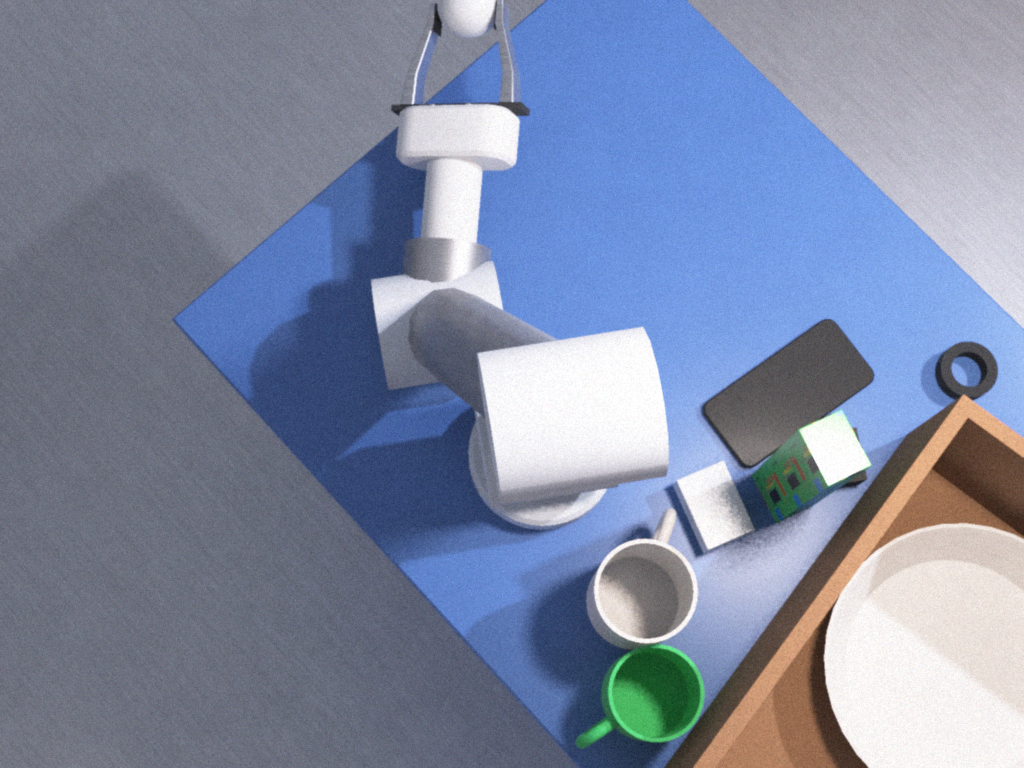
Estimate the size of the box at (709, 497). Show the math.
Physical size ≈ 6.6 cm
Edge pixels: (698, 472), (729, 542)
Size in pixels = √((729 − 698)² + (542 − 472)²) = 77 px
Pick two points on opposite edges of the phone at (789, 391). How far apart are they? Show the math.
Physical size ≈ 14.8 cm
Edge pixels: (722, 440), (853, 346)
Size in pixels = √((853 − 722)² + (440 − 346)²) = 161 px
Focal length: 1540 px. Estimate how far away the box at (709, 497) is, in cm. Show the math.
Distance = focal length × physical size / size in pixels = 1540 × 6.6 / 77 = 132.0 cm
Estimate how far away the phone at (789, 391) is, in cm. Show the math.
Distance = focal length × physical size / size in pixels = 1540 × 14.8 / 161 = 141.6 cm
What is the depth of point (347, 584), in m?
2.065
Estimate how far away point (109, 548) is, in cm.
207.2
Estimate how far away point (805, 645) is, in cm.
133.3
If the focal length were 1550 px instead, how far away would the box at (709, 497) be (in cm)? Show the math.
Distance = focal length × physical size / size in pixels = 1550 × 6.6 / 77 = 132.9 cm
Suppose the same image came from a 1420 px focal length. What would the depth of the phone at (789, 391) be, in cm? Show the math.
Distance = focal length × physical size / size in pixels = 1420 × 14.8 / 161 = 130.5 cm
